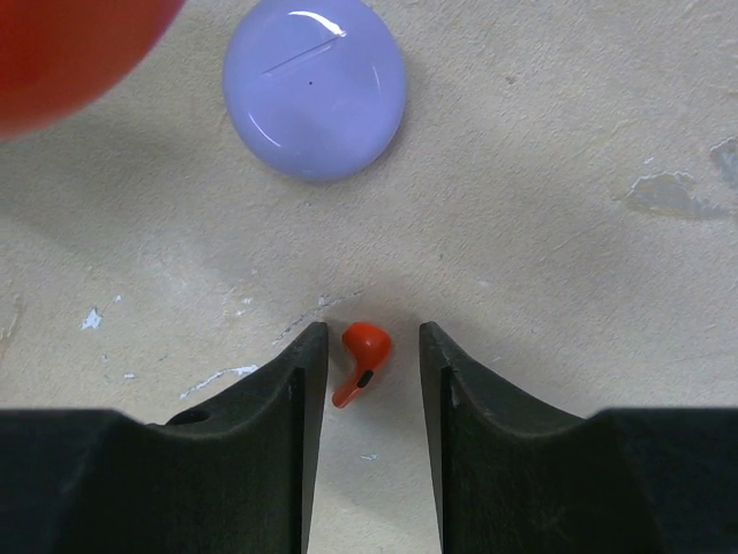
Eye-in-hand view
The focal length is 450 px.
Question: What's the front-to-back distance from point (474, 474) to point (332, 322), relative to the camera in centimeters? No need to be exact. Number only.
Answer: 9

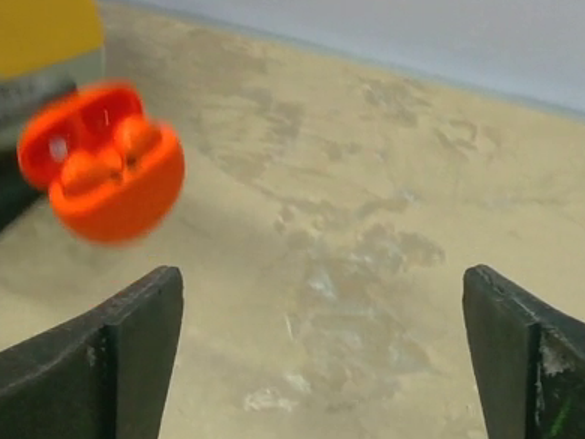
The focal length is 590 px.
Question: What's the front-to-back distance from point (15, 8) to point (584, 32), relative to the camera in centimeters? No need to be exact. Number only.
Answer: 8

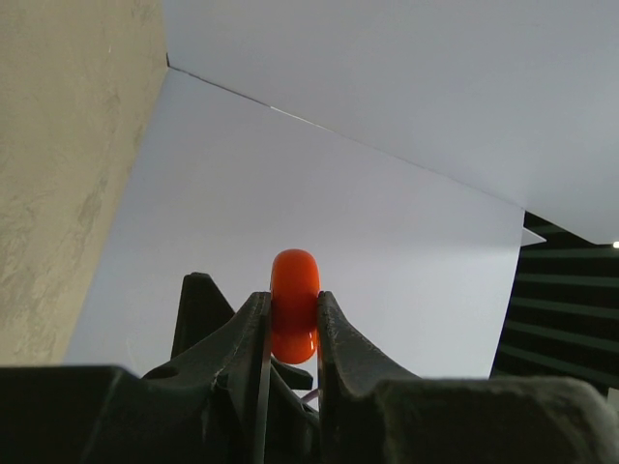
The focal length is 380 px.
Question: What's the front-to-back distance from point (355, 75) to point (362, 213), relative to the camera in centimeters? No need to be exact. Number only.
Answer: 22

